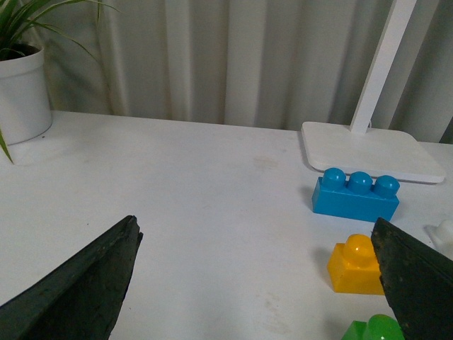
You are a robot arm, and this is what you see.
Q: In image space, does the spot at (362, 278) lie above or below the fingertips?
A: In the picture, the spot at (362, 278) is below the fingertips.
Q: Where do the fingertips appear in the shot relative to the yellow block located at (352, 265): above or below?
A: The fingertips appear above the yellow block located at (352, 265) in the shot.
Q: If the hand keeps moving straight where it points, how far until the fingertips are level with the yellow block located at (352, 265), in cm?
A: 10.0cm from the fingertips.
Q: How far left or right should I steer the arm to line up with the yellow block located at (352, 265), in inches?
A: 4.1in right.
